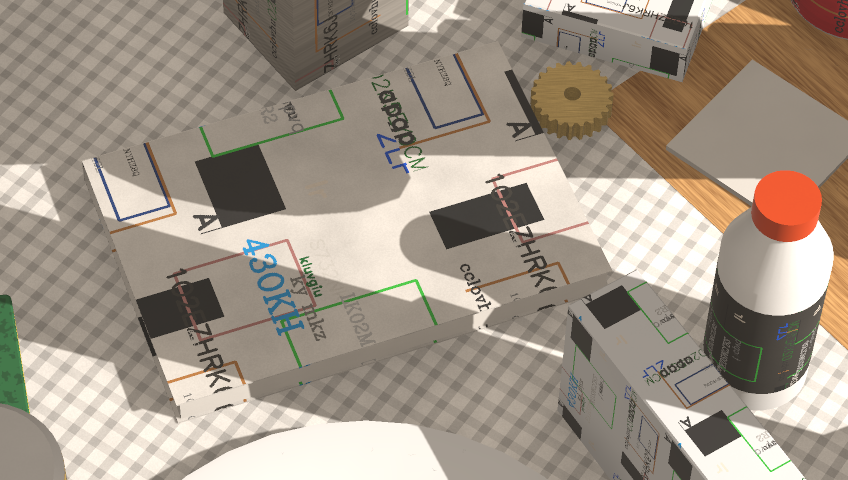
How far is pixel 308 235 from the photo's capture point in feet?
4.720

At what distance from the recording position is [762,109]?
4.933 feet

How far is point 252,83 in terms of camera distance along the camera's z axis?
1.512 m

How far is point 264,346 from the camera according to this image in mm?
1402

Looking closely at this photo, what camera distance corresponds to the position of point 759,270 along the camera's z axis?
4.337 ft

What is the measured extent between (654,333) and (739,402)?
2.00 inches

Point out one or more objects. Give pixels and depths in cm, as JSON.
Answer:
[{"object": "bottle", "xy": [770, 291], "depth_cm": 132.5}, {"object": "gear", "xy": [571, 100], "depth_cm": 150.9}]

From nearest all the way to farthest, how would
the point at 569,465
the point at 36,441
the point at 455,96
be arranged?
the point at 36,441
the point at 569,465
the point at 455,96

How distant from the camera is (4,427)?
1265 mm

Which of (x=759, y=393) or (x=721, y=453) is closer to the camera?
(x=721, y=453)

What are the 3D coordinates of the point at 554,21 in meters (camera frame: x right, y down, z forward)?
(0.067, -0.112, 1.512)

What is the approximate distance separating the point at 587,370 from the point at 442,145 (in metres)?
0.179

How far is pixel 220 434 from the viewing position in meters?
1.393

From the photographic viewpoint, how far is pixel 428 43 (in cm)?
152.9

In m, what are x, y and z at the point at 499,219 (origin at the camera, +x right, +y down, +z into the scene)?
(0.037, -0.010, 1.446)

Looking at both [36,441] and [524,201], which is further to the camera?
[524,201]

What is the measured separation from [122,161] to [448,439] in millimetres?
225

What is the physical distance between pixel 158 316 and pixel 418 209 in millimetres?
140
